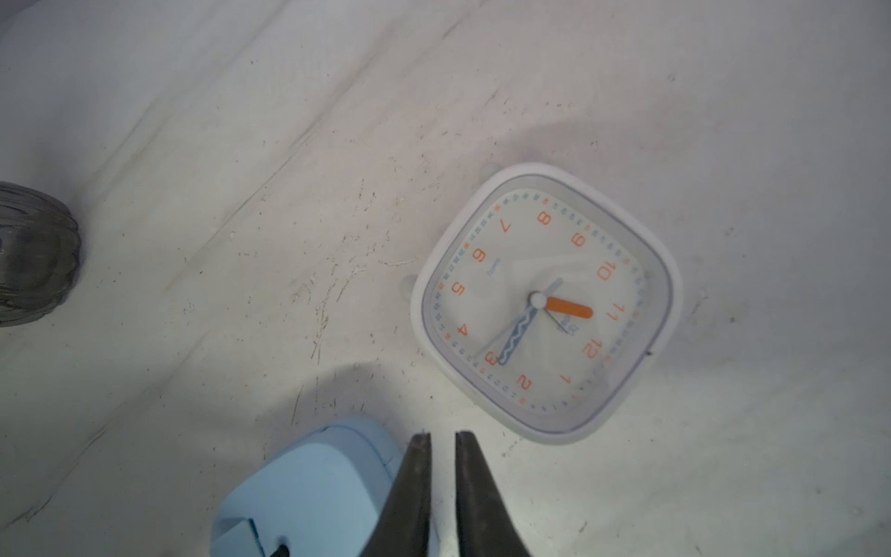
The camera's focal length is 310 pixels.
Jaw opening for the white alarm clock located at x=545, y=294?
8.7cm
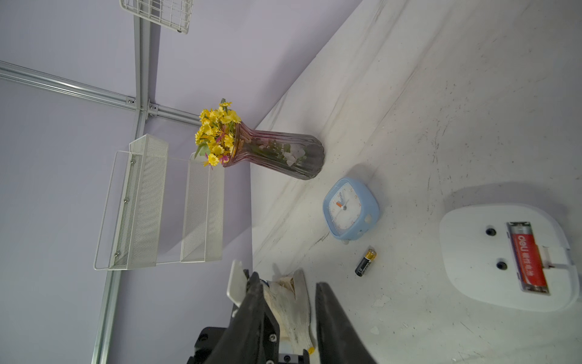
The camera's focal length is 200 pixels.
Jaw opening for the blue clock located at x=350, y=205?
9.7cm
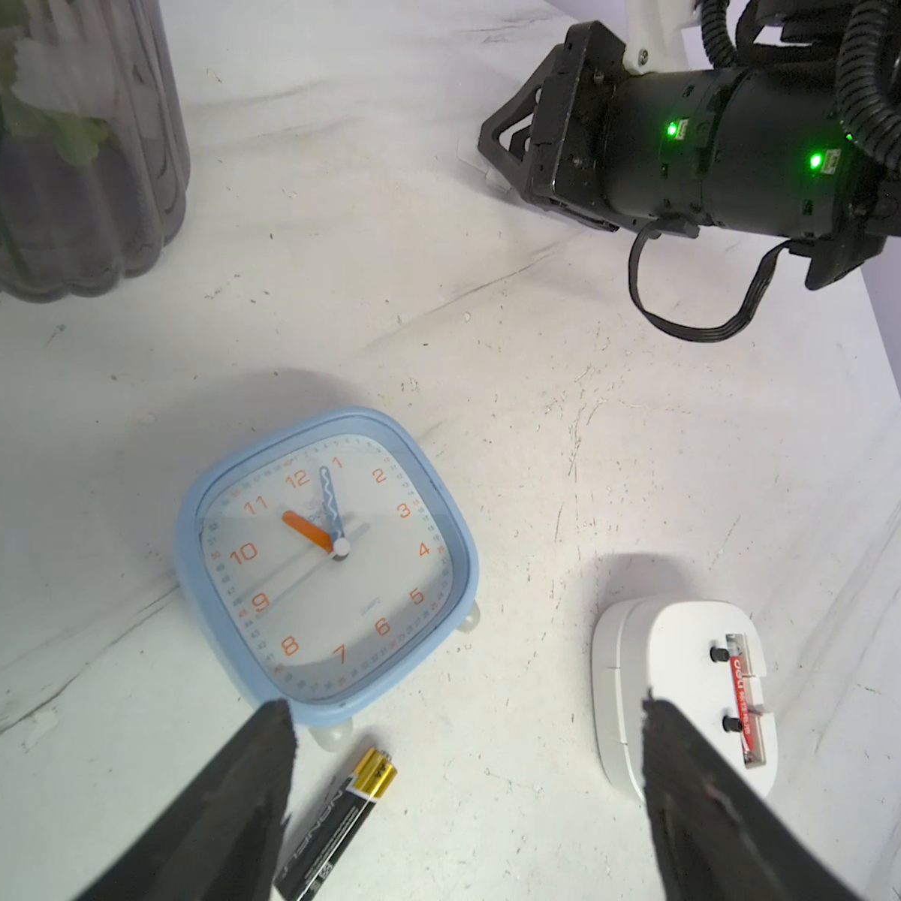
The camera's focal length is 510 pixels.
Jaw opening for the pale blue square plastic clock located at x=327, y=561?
9.0cm
